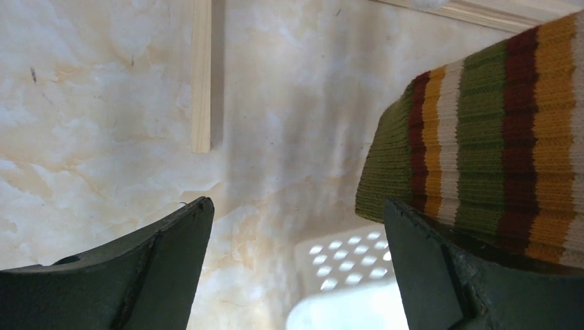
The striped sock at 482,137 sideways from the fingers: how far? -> Estimate: 6.5 centimeters right.
